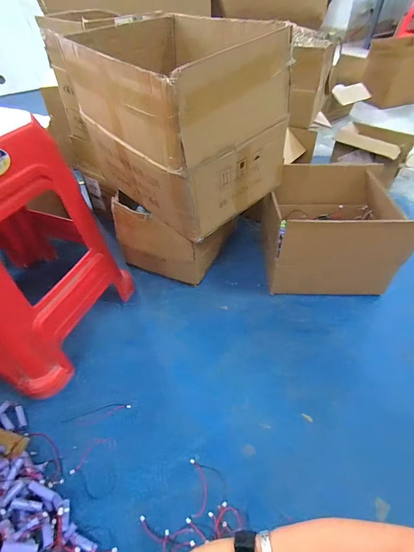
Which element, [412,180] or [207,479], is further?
[412,180]

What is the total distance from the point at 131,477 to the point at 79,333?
0.37 meters

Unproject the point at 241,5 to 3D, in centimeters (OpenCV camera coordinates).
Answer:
(20.5, -159.5, 172.2)

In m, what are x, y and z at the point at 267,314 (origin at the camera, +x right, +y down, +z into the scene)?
(0.171, 0.107, 0.824)

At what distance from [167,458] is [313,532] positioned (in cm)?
37.2

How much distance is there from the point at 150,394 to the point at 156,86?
0.61 metres

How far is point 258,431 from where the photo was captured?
24.76 inches

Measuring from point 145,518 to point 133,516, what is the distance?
0.077ft

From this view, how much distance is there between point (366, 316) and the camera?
0.81 meters

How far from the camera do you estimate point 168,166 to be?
0.54 meters

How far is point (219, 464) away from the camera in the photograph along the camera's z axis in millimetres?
582

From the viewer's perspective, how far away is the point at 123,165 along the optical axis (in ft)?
2.25

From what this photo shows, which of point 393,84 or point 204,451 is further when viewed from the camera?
point 393,84

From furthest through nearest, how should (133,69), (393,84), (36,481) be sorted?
(393,84) > (36,481) > (133,69)

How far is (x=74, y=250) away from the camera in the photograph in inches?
40.03

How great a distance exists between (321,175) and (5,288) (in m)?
0.87

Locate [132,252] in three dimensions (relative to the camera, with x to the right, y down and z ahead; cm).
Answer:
(-22.8, -7.2, 89.0)

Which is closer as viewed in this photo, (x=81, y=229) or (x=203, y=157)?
(x=203, y=157)

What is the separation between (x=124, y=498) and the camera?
545mm

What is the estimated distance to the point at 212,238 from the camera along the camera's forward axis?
0.87 meters

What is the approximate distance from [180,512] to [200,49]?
1.03m

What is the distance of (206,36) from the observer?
717 mm

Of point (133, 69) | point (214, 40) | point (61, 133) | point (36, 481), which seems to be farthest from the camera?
point (61, 133)
